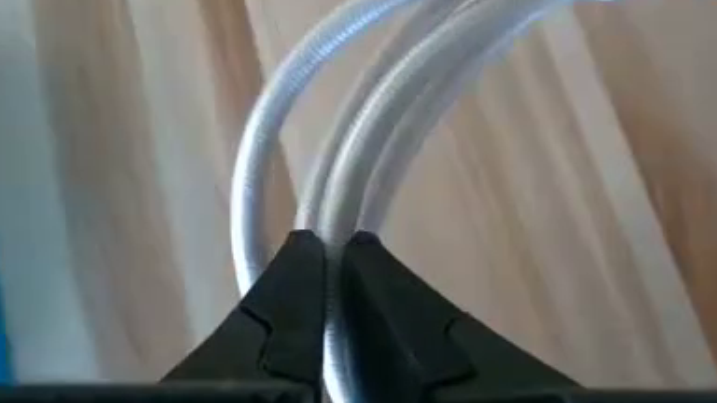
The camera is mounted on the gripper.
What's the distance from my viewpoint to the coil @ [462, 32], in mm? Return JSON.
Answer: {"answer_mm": 102}
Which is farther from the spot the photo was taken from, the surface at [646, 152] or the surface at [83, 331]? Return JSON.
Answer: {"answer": "surface at [83, 331]"}
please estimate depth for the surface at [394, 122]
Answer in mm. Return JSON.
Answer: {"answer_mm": 104}
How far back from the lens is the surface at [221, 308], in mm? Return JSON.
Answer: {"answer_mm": 190}
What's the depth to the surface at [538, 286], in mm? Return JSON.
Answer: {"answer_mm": 165}
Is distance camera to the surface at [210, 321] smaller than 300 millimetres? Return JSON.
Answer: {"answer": true}
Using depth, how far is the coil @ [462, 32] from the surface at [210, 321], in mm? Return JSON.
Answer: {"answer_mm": 128}
